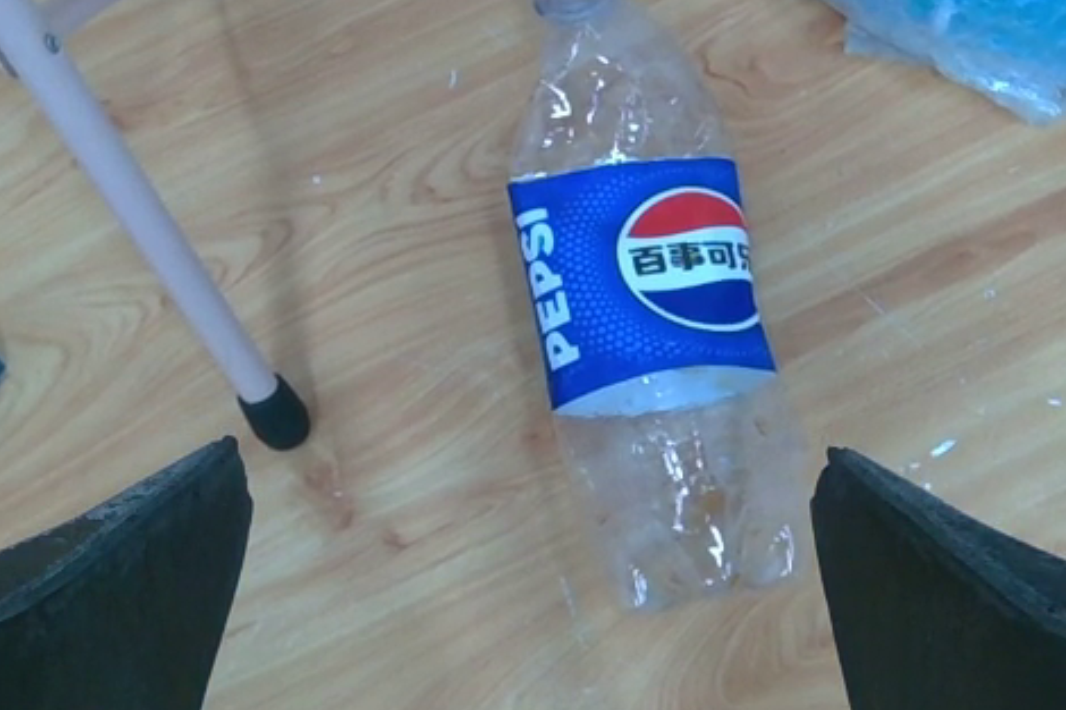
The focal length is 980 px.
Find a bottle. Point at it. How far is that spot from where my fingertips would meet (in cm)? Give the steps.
Where the fingertips would meet: at (530, 467), depth: about 14.9 cm
Bottle: at (679, 432), depth: about 28.9 cm
Ahead = object depth - fingertip depth = 28.9 - 14.9 = 14.0 cm
Right of the fingertips: about 4.3 cm
Down from the fingertips: about 0.6 cm
Distance = sqrt(ahead^2 + right^2 + down^2) = sqrt(14.0^2 + 4.3^2 + 0.6^2) = 14.7 cm
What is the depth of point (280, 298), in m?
0.37
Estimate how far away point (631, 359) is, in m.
0.29
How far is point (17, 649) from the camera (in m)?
0.08
